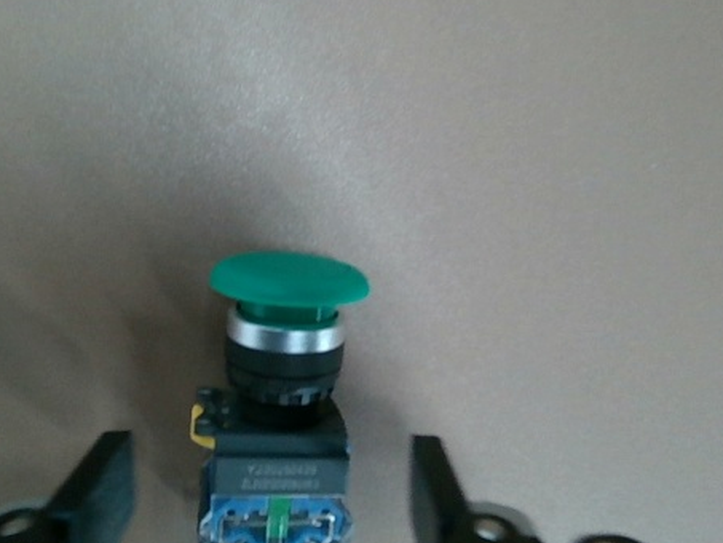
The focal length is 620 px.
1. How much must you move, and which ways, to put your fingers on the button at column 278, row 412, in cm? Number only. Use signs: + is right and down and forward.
+0.2, -2.1, -1.6
